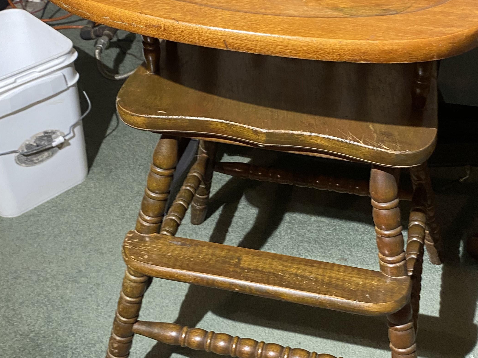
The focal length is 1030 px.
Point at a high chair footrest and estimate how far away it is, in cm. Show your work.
Location: (264, 273)
Opposite edges: (122, 249), (406, 298)
Span in pixels = sqrt((406 - 122)**2 + (298 - 249)**2) = 288 px
True span ~ 36.2 cm
Depth = focal length * true span / span in pixels = 1030 * 36.2 / 288 = 129.5 cm
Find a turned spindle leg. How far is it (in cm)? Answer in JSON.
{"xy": [400, 333], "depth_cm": 132.4}
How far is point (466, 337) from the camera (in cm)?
160.9
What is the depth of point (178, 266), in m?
1.315
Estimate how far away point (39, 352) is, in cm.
157.7
